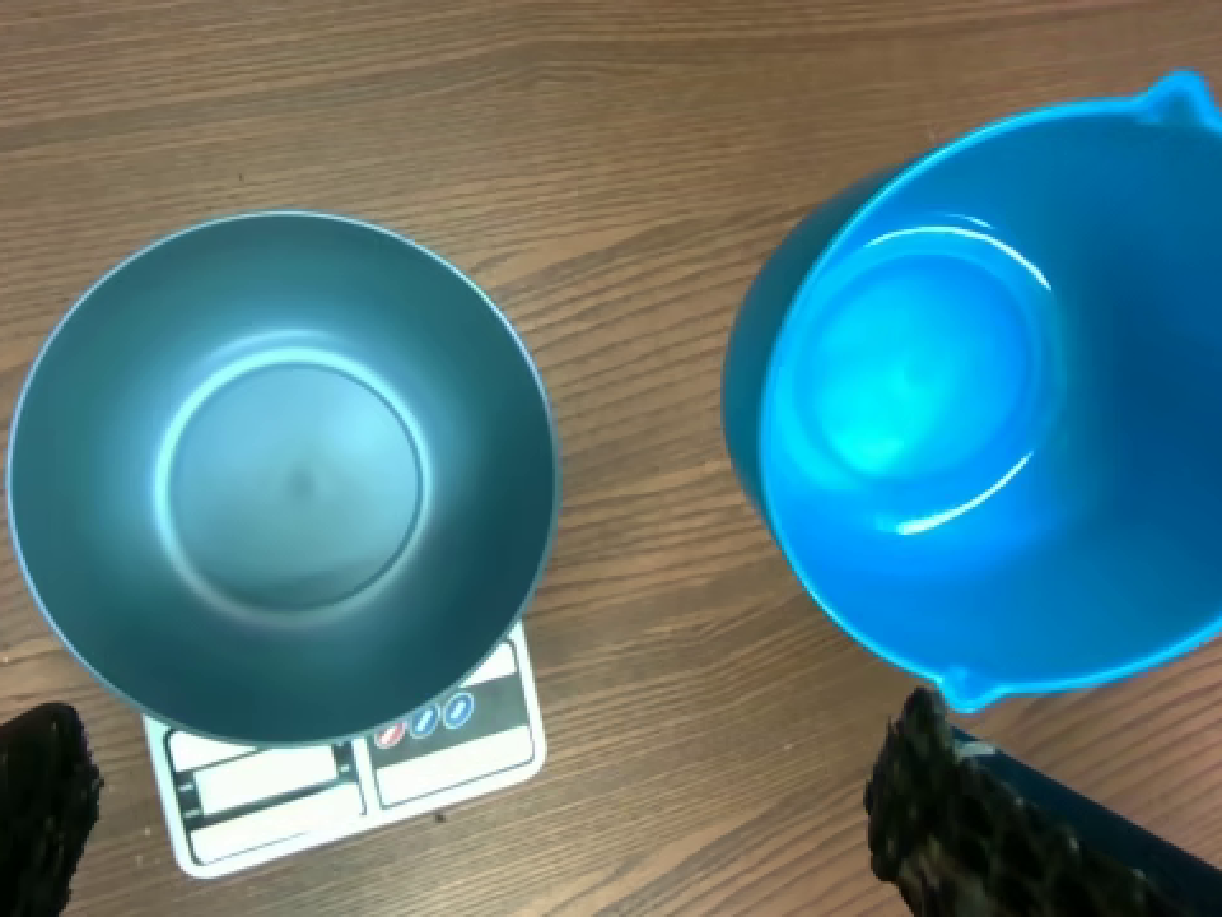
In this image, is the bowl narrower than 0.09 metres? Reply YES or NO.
NO
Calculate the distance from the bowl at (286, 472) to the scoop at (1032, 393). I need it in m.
0.244 metres
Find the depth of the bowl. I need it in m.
0.317 metres
